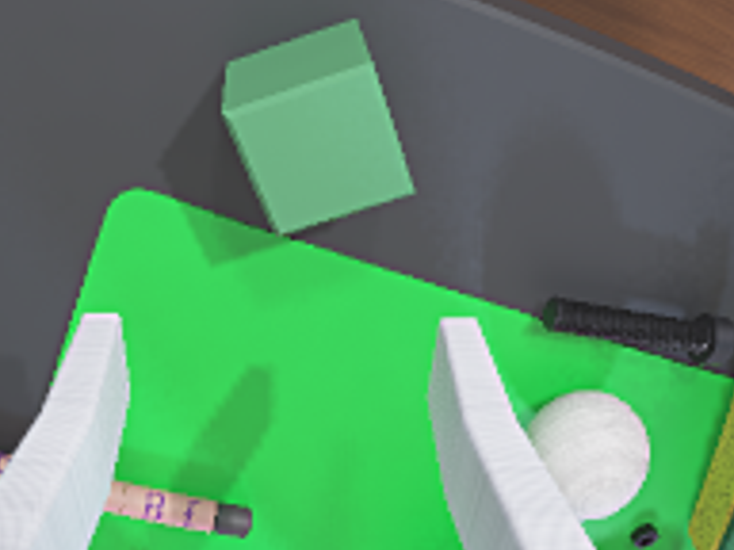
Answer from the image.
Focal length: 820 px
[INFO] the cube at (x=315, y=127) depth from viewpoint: 15.8 cm
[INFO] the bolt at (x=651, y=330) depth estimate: 22.8 cm
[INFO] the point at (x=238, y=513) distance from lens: 26.0 cm
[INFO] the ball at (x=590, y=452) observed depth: 22.3 cm
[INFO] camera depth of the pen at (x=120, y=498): 24.8 cm
